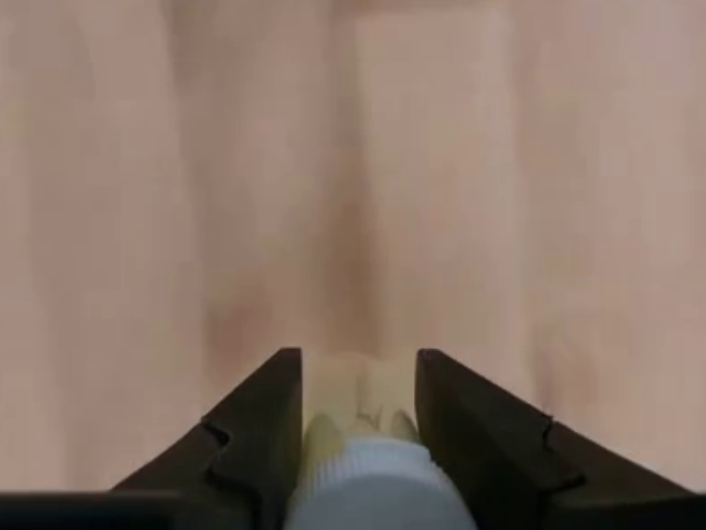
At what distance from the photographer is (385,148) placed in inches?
6.46

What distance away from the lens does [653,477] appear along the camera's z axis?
63 millimetres

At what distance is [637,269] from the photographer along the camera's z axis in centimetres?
17.2

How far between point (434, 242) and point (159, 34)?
0.10 m

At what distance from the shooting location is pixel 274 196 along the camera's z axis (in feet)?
0.53

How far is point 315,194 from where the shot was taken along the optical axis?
164 mm

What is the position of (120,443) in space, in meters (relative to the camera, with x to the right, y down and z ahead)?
(-0.069, 0.053, 0.166)

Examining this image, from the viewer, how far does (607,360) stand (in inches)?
6.84

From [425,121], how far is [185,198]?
7.1 cm

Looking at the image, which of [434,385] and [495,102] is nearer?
[434,385]

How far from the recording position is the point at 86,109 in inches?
6.19

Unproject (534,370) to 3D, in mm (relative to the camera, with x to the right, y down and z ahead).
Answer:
(53, 31, 173)

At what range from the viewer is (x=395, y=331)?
0.553ft

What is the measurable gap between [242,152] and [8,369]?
9.4 centimetres

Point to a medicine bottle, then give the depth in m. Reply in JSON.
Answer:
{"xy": [379, 504], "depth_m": 0.072}

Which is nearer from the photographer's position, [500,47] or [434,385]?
[434,385]

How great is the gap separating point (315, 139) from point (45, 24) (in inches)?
3.21
